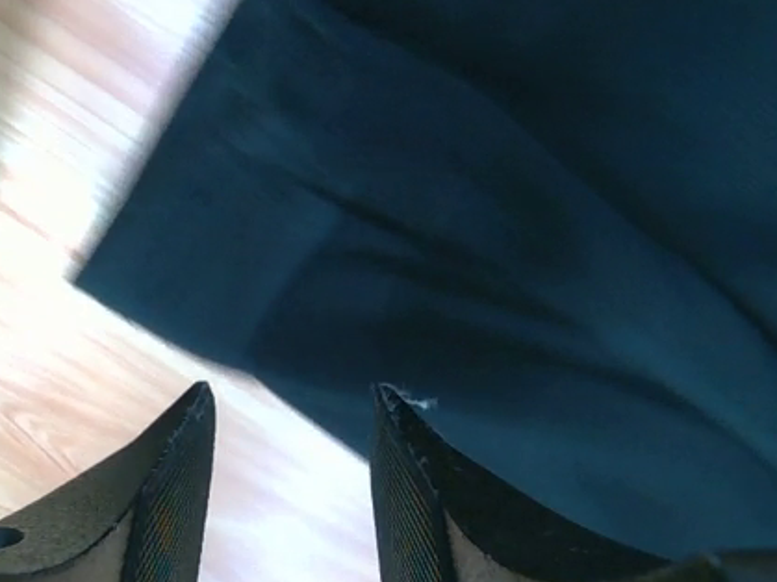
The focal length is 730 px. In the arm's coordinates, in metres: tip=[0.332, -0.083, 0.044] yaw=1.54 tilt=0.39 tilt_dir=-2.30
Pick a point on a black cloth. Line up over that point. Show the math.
Black cloth: pixel (516, 152)
Where the gripper would land: (334, 312)
Error right in the image: about 0.036 m
Error up in the image: about 0.046 m
Image right, in the arm's axes = (cos(yaw), sin(yaw)) = (cos(1.54), sin(1.54)) = (0.031, 1.000)
Image up, in the arm's axes = (-sin(yaw), cos(yaw)) = (-1.000, 0.031)
Move = error right * image right + error up * image up = 0.036 * (0.031, 1.000) + 0.046 * (-1.000, 0.031) = (-0.045, 0.037) m
Target = tip + move = (0.332, -0.083) + (-0.045, 0.037) = (0.287, -0.046) m
Distance to move = sqrt((-0.045)^2 + 0.037^2) = 0.058 m
Lined up already (within 0.02 m)? 0.058 >= 0.02, so no
